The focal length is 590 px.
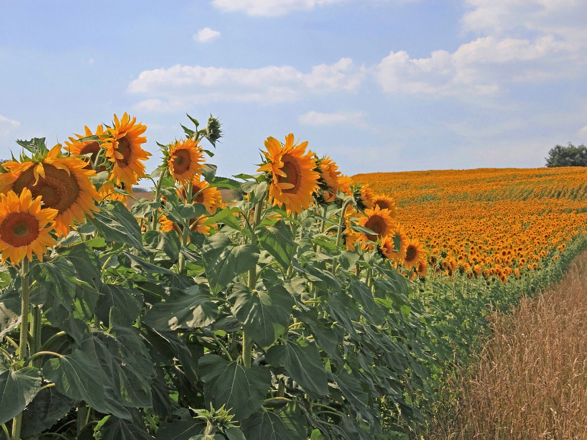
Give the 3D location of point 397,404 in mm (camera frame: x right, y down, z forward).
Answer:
(683, 1212, 3849)

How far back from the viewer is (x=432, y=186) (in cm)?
3796

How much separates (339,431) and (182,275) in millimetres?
939

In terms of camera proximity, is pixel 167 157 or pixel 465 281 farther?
pixel 465 281

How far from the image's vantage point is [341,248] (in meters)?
3.69

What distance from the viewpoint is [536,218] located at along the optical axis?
1905 cm

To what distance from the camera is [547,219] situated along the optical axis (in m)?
18.1

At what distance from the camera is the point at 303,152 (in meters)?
2.21

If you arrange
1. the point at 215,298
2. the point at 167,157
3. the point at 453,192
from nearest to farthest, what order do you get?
the point at 215,298
the point at 167,157
the point at 453,192

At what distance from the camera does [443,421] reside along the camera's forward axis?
377 centimetres

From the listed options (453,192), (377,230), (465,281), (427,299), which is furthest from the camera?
(453,192)

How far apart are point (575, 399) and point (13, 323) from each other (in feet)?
11.7

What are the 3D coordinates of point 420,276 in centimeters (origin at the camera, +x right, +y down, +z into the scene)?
(133, 60, 614)

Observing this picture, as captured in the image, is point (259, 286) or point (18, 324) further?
point (259, 286)

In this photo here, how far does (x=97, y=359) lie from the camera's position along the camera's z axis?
182cm

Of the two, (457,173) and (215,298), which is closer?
(215,298)

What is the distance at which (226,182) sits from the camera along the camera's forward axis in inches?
102

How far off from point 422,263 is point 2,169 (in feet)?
14.4

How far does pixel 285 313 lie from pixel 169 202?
88 cm

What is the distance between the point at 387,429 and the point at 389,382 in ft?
1.15

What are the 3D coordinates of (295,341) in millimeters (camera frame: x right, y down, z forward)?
(9, 472, 2277)

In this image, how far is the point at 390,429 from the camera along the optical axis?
3.99 meters

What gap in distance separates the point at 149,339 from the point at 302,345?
584 mm
